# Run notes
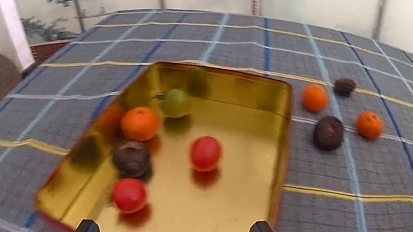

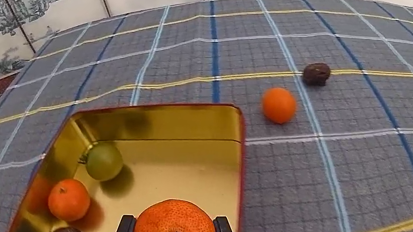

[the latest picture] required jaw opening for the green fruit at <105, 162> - 3.7 cm
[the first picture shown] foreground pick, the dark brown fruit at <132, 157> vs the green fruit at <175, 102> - the dark brown fruit
